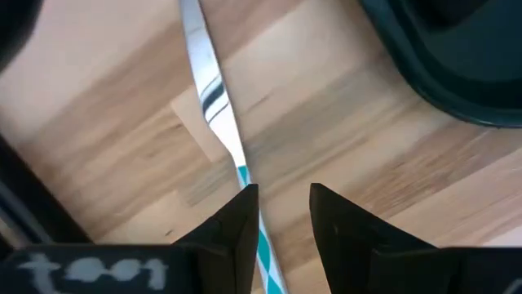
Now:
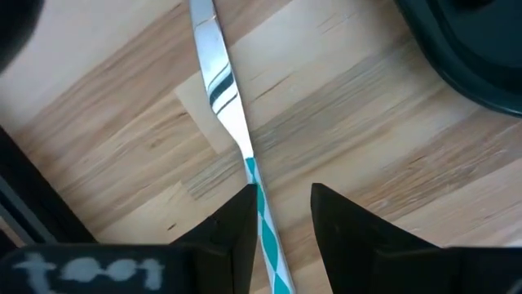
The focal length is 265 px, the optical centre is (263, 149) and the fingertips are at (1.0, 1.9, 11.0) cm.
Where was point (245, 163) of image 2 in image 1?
[238, 171]
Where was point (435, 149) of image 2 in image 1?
[415, 155]
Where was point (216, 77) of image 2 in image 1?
[208, 86]
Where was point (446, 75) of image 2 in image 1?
[420, 90]
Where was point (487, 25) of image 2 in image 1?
[456, 43]
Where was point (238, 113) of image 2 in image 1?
[230, 122]
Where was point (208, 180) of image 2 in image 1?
[203, 187]
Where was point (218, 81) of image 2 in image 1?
[209, 90]
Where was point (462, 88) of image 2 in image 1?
[434, 101]
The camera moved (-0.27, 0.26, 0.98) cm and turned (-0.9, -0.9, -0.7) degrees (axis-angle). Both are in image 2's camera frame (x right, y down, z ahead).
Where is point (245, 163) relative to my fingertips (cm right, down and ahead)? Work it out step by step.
Match in image 1: (238, 171)
Lens distortion: small
Without the rotation = (238, 171) rotated by (0.9, 0.9, 0.7) degrees = (242, 167)
Shift in y = 167 - 163 = 4 px, too small to triangulate
Estimated depth ≈ 14.9 cm
Right of the camera = (x - centre x) × depth / focal length = (245 - 263) × 14.9 / 265 = -1.0 cm
Down from the camera = (y - centre y) × depth / focal length = (163 - 149) × 14.9 / 265 = 0.8 cm
Offset = (right, down, depth) - fingertips = (-1.0, 0.8, 14.9) - (1.0, 1.9, 11.0) = (-2.0, -1.1, 3.9) cm
Between the fingers? no
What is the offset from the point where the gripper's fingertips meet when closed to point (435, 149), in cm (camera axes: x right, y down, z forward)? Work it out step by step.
Match in image 1: (415, 155)
Lens distortion: small
Without the rotation = (415, 155) rotated by (0.9, 0.9, 0.7) degrees = (420, 153)
Shift in x = 420 - 435 = -15 px
Pixels from centre = 420 - 263 = 157 px
Depth = (focal length × move right - pixels from centre × move ahead) / shift = (265 × (-0.27) - 157 × 0.98) / (-15) = (-71.55 - 153.86) / (-15) = -225.41 / (-15) = 15.0 cm
Right of the camera = (x - centre x) × depth / focal length = (435 - 263) × 15.0 / 265 = 9.7 cm
Down from the camera = (y - centre y) × depth / focal length = (149 - 149) × 15.0 / 265 = 0.0 cm
Offset = (right, down, depth) - fingertips = (9.7, 0.0, 15.0) - (1.0, 1.9, 11.0) = (8.7, -1.9, 4.0) cm
Between the fingers? no
